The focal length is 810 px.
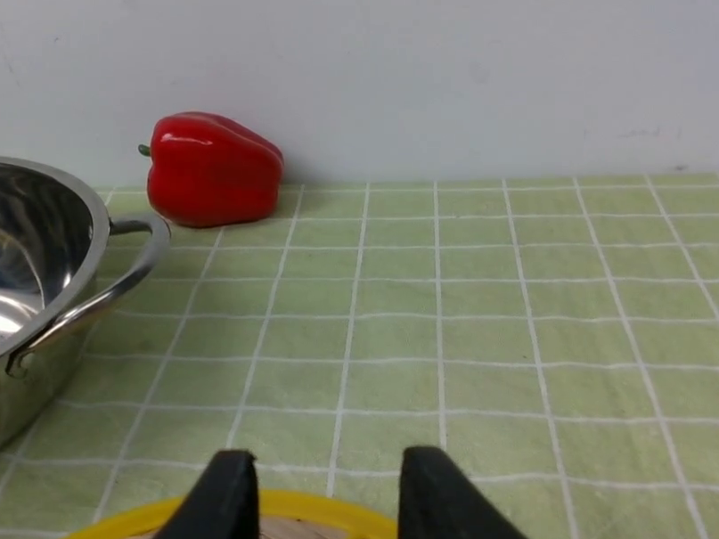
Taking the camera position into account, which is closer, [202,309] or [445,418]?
[445,418]

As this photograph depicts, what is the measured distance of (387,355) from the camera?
39.9 cm

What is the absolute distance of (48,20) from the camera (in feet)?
1.767

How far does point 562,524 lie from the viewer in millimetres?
298

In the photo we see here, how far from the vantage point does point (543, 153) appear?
56.6cm

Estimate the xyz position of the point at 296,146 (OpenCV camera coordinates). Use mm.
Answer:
(-45, -88, 577)

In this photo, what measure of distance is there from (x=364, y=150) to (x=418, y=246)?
110 millimetres

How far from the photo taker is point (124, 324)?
0.444m

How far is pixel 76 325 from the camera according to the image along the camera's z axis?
0.325m

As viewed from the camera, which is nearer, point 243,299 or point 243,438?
point 243,438

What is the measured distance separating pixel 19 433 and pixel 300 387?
0.433 ft

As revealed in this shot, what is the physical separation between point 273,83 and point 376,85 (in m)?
0.070

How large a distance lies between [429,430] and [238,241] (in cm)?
22.5

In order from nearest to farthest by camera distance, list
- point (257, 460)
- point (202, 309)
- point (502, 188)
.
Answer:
point (257, 460) < point (202, 309) < point (502, 188)

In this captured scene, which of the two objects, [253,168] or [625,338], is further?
[253,168]

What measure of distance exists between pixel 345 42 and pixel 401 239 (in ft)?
0.446

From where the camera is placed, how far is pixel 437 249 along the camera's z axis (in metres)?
0.492

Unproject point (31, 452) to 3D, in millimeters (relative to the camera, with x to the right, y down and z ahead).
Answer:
(-147, 82, 352)

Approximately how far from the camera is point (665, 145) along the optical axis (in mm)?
556

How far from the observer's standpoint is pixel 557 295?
436mm

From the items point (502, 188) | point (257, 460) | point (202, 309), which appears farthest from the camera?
point (502, 188)

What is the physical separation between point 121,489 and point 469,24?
1.162ft

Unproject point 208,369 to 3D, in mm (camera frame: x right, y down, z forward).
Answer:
(-76, 50, 399)
